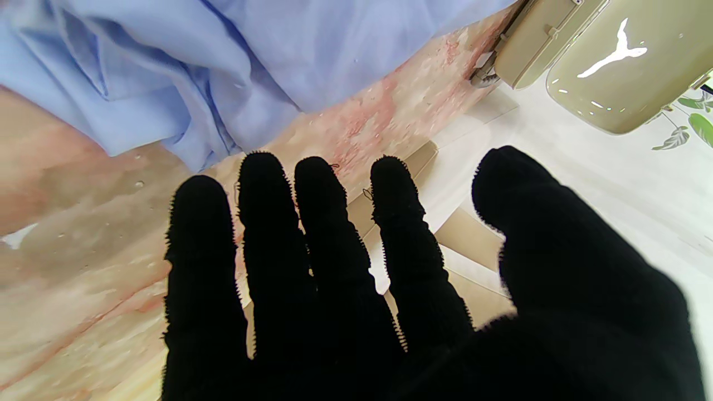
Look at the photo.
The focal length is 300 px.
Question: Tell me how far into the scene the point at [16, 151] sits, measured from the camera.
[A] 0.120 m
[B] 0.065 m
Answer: [A]

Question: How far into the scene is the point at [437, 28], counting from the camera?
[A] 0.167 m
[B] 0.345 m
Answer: [A]

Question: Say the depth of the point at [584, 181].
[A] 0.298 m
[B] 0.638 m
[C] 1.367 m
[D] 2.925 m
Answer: [B]

